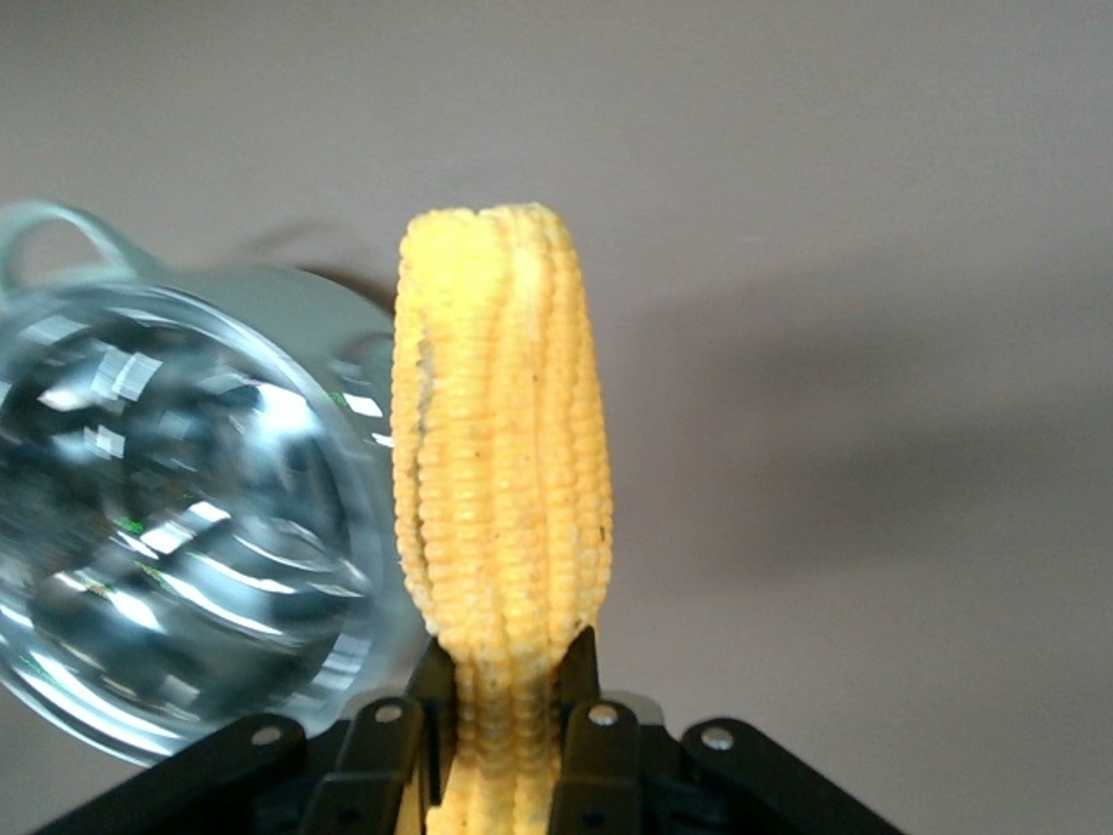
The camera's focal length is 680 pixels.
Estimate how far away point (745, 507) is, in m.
0.39
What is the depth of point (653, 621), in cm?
41.7
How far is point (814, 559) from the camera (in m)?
0.39
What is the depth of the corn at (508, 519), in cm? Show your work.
Real size ≈ 4.7 cm
Edges: (395, 525), (612, 515)
Size in the image = √((612 - 395)² + (525 - 515)²) = 217 px
Depth = focal length × real size / size in the image = 680 × 4.7 / 217 = 14.7 cm
